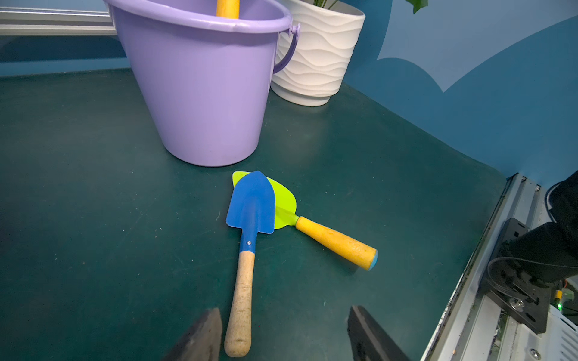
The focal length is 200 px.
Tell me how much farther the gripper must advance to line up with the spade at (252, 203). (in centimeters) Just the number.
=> 15.3
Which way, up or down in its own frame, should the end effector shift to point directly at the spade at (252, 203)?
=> down
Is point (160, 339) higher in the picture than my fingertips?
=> No.
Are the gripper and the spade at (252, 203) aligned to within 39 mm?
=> No.
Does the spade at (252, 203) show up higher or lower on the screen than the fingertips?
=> Higher.
